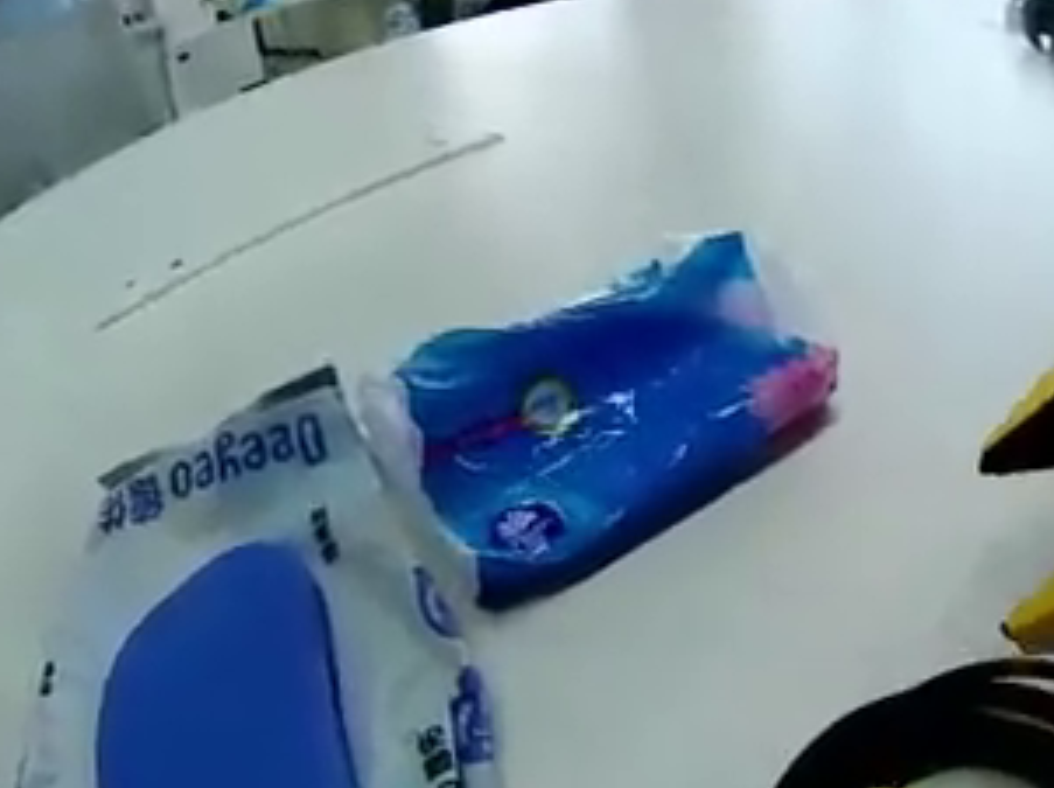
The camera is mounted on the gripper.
> Tell me the width of the blue pack in the real world. Give it in inches.
3.0 inches
> How do the blue pack and the white worktop compare, which is closer to the camera?
the blue pack
> Say how far the blue pack seen at (600, 422) is from the white worktop seen at (845, 194). Give it in inches.
9.3 inches
